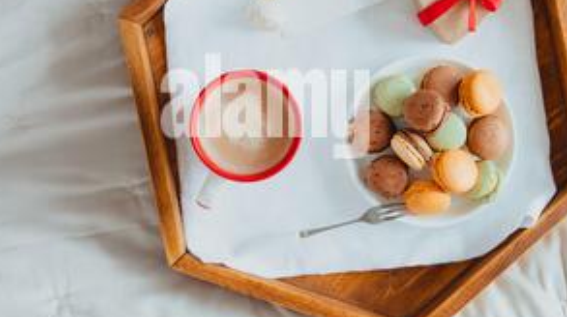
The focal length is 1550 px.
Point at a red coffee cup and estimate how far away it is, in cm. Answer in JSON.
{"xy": [244, 130], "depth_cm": 136.4}
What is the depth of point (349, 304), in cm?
140.0
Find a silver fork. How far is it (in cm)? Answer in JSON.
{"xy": [366, 217], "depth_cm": 139.0}
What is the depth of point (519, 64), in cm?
141.2
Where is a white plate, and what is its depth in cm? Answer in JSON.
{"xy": [457, 201], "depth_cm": 138.7}
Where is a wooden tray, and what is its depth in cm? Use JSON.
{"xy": [417, 285], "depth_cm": 140.5}
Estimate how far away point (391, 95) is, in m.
1.372
